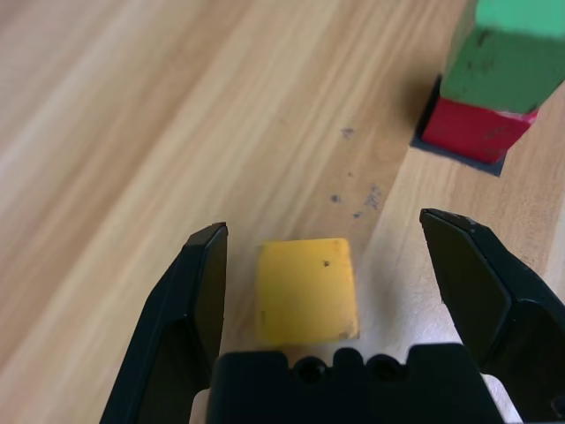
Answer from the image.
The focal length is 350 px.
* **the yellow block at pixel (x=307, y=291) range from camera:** 0.134 meters.
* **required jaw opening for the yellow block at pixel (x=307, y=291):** 0.038 meters.
